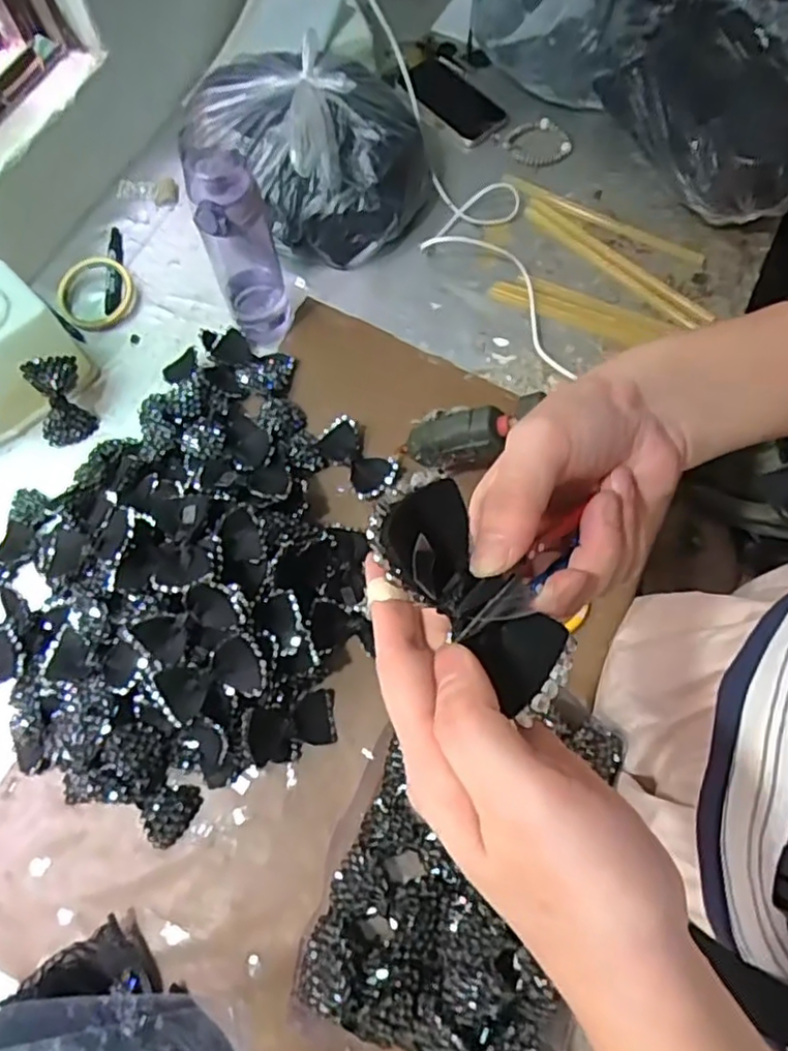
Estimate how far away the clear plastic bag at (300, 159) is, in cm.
81.2
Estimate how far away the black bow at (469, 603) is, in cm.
23.6
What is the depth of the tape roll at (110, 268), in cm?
81.4
